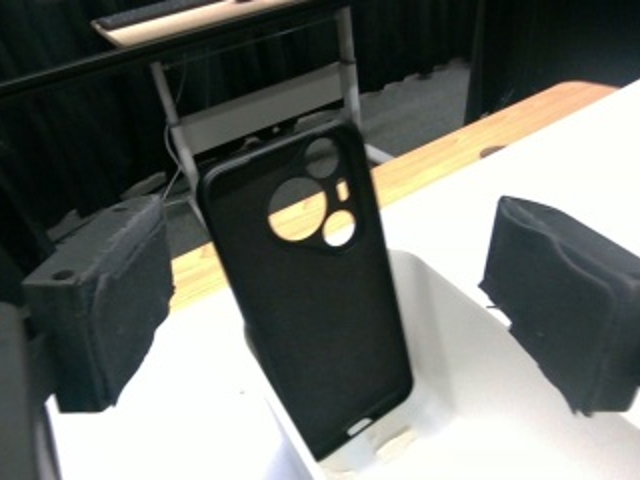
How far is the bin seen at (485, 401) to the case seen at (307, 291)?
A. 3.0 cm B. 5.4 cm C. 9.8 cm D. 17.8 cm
C
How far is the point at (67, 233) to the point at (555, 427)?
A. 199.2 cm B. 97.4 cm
A
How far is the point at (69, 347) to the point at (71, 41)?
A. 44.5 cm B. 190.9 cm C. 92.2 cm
B
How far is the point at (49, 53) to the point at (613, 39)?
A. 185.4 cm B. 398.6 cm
A
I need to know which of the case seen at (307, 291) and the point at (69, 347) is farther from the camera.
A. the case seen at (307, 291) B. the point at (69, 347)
A
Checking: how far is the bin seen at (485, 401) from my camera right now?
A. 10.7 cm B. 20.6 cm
B
